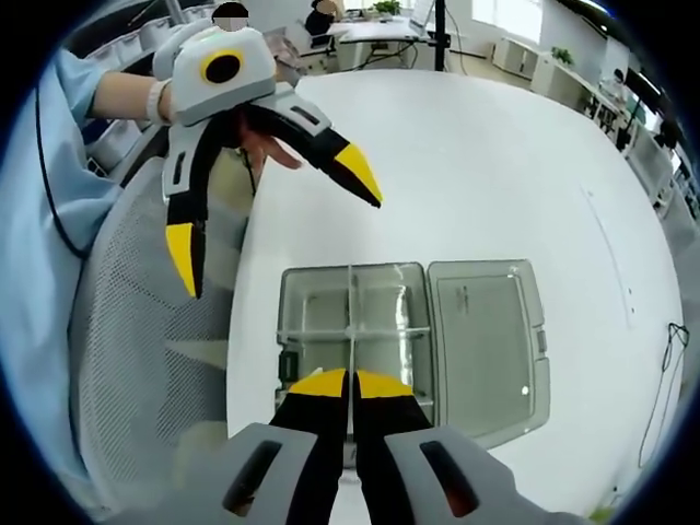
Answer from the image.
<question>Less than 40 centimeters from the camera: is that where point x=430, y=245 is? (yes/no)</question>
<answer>yes</answer>
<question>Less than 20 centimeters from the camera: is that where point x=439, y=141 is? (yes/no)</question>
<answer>no</answer>
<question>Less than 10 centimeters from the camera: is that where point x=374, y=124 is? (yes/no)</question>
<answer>no</answer>
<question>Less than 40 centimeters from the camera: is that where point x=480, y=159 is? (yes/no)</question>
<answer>yes</answer>
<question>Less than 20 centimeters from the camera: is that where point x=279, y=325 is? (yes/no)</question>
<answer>yes</answer>
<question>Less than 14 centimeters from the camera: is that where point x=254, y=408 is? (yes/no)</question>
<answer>no</answer>
